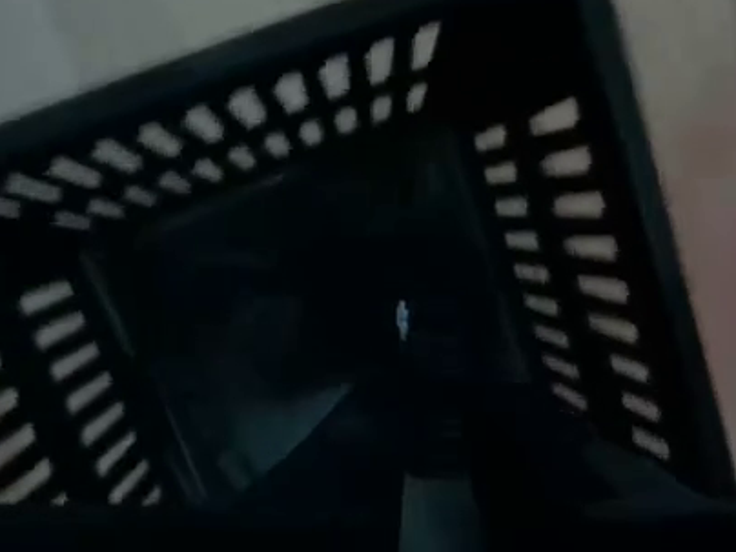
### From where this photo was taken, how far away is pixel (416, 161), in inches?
About 4.9 inches from the camera.

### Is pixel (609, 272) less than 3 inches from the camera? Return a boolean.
False

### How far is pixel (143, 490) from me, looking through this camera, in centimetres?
12.2 centimetres.

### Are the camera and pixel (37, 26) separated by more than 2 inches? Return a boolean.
True

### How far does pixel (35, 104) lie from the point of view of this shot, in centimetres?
Close to 12.1 centimetres.

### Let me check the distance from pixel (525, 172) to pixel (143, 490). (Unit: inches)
Around 3.9 inches, point to point.

